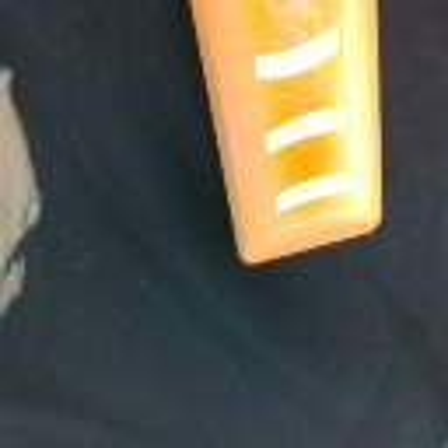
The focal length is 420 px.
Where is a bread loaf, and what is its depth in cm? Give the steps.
Location: (292, 117)
Edges: (214, 133), (378, 125)
Size in pixels = √((378 − 214)² + (133 − 125)²) = 164 px
Actual size ≈ 4.5 cm
Distance = focal length × actual size ÷ size in pixels = 420 × 4.5 ÷ 164 = 11.5 cm
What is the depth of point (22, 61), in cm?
13.6
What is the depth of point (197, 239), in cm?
15.7
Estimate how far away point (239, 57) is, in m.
0.107
